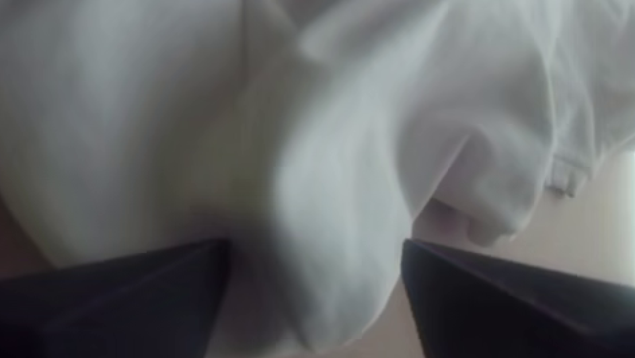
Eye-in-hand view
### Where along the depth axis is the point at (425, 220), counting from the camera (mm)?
207 millimeters

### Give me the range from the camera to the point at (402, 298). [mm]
198 millimeters

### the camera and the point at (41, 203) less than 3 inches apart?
no

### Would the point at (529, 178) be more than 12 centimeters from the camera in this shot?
yes

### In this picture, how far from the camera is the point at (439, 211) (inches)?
8.4 inches

